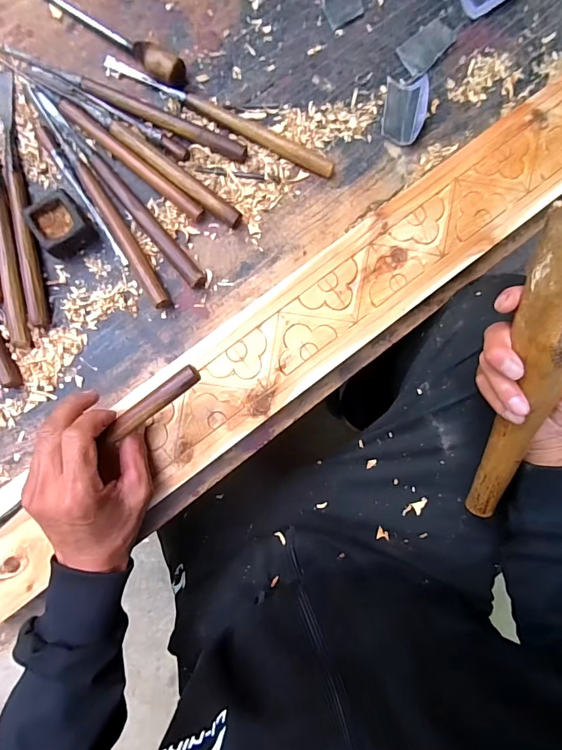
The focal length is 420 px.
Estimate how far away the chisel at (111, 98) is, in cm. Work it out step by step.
Edge pixels: (4, 53), (247, 151)
Physical size ≈ 26.1 cm
Size in pixels = √((247 - 4)² + (151 - 53)²) = 262 px
Depth = focal length × physical size / size in pixels = 420 × 26.1 / 262 = 41.8 cm
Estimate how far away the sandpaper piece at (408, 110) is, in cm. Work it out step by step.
Edge pixels: (412, 79), (402, 147)
Physical size ≈ 7.3 cm
Size in pixels = √((412 - 402)² + (147 - 79)²) = 69 px
Depth = focal length × physical size / size in pixels = 420 × 7.3 / 69 = 44.4 cm
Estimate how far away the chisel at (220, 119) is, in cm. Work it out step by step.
Edge pixels: (105, 60), (334, 173)
Physical size ≈ 25.8 cm
Size in pixels = √((334 - 105)² + (173 - 60)²) = 255 px
Depth = focal length × physical size / size in pixels = 420 × 25.8 / 255 = 42.5 cm
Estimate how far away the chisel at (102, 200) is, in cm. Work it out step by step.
Edge pixels: (24, 86), (170, 308)
Physical size ≈ 26.2 cm
Size in pixels = √((170 - 24)² + (308 - 86)²) = 266 px
Depth = focal length × physical size / size in pixels = 420 × 26.2 / 266 = 41.4 cm
